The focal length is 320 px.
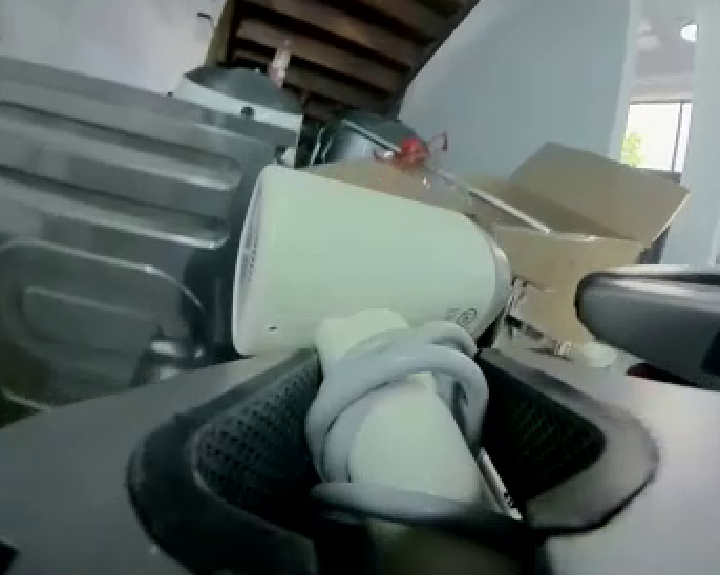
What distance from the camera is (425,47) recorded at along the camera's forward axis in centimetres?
160.1

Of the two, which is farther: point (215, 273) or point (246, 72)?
point (246, 72)

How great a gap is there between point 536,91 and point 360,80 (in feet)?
4.33

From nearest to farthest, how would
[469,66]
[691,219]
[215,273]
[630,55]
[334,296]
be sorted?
[334,296]
[215,273]
[630,55]
[691,219]
[469,66]

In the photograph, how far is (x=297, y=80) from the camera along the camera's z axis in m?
1.91

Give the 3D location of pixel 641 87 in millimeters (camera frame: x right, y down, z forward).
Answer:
(2593, -1670, 1825)

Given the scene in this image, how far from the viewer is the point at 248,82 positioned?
0.97 m

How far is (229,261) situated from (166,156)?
0.600 ft

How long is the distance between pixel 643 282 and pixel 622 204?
87.4cm

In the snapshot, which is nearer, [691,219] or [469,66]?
[691,219]

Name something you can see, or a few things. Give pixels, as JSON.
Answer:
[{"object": "handle", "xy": [401, 422]}]

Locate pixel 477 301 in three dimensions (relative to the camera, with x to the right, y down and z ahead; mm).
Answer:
(47, 7, 125)

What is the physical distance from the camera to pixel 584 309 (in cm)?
11.6

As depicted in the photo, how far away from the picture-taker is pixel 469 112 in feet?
4.71

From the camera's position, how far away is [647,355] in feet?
0.32

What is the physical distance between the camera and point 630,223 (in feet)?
2.14

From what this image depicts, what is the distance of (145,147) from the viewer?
0.38 m

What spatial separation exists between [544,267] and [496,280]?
0.48 metres
